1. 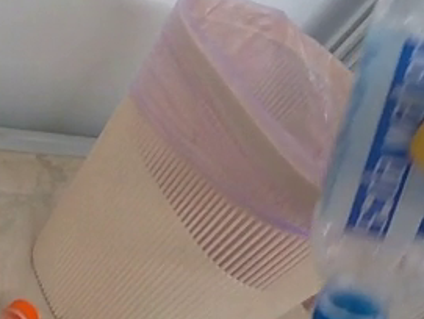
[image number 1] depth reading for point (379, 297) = 265 millimetres
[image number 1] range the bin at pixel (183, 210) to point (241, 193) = 55 millimetres
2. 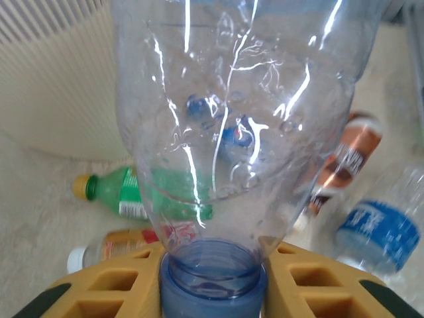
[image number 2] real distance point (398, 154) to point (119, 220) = 384 millimetres
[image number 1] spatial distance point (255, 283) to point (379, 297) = 199 millimetres
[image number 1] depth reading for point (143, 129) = 488 millimetres
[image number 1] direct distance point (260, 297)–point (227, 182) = 103 millimetres
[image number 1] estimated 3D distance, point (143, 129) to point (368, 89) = 276 millimetres
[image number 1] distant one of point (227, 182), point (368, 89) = Point (227, 182)
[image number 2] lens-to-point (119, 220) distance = 314 millimetres
